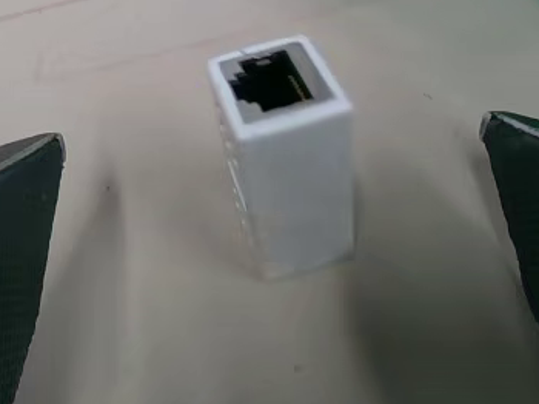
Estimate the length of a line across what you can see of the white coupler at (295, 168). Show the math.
Actual size ≈ 3.8 cm
Edge pixels: (270, 42), (316, 267)
Size in the image = √((316 − 270)² + (267 − 42)²) = 230 px
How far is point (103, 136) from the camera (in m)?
0.14
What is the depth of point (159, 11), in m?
0.18
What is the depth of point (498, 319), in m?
0.09
